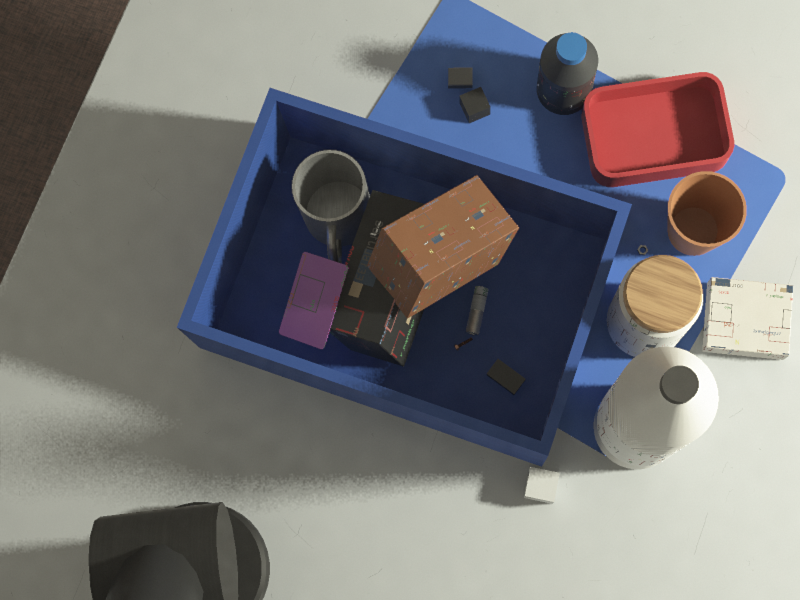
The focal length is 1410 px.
At what distance from the camera does the block seen at (506, 376) appear in metres? A rough figure will do. Tell me briefly. The block seen at (506, 376) sits 1.5 metres from the camera.
what is distance of the battery seen at (477, 310) to the camera
Measure in metres. A rough figure will do. Use a full sentence. The estimated depth of the battery seen at (477, 310) from the camera is 1.5 metres.
how far away is the mug seen at (331, 197) from the camera in this shot
Measure in metres. A rough figure will do. Tell me briefly. The mug seen at (331, 197) sits 1.5 metres from the camera.
How far does the cup seen at (704, 212) lie from the point of view of this shot in metres? A rough figure will do. Use a full sentence. The z-distance from the camera to the cup seen at (704, 212) is 1.5 metres.
does the surface at (394, 308) sit further than 0.85 metres away from the lens
Write 1 for yes and 0 for no. 1
Can you tell how far the surface at (6, 571) is from the camera in metres? A rough figure will do. Use a full sentence. The surface at (6, 571) has a depth from the camera of 1.5 metres.
the surface at (605, 552) further than 2.1 metres from cam
Write 1 for yes and 0 for no. 0
What depth would a depth sensor at the camera report for the surface at (254, 438) in metres? A rough figure will do. Tell me briefly. The depth at the surface at (254, 438) is 1.5 metres.
